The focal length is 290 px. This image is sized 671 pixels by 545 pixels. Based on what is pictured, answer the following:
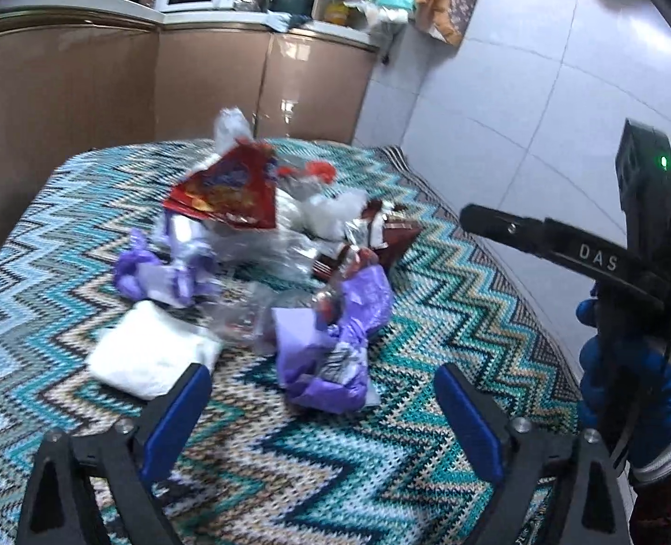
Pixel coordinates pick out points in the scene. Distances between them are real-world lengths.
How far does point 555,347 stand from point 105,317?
0.421 meters

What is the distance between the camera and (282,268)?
0.205 m

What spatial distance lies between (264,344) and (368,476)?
101mm

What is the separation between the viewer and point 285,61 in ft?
3.010

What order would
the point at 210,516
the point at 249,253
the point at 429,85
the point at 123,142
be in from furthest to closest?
the point at 429,85 > the point at 123,142 > the point at 249,253 > the point at 210,516

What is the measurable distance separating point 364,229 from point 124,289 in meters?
0.197

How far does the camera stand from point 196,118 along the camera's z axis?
97.0cm

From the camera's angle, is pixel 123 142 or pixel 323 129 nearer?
pixel 123 142

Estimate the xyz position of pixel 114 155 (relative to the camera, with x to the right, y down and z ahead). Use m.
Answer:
(-0.328, -0.180, 0.310)

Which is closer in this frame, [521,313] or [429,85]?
[521,313]

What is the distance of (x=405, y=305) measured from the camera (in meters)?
0.237

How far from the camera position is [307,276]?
0.205m

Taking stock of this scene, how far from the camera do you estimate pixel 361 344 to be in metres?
0.150

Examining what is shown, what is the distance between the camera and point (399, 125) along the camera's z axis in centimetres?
108.9

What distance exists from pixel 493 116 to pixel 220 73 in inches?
39.25

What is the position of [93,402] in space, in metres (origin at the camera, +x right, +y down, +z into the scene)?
(-0.140, 0.075, 0.109)

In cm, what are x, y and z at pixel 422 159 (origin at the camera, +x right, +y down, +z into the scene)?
(34.2, -44.3, 103.6)

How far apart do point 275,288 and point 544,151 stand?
0.750 meters

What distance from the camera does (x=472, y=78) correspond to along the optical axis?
0.719 metres

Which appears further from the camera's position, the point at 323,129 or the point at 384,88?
the point at 323,129

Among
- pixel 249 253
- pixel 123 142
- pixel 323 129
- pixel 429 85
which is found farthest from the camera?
pixel 323 129

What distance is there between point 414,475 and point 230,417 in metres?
0.111

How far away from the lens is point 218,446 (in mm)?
121
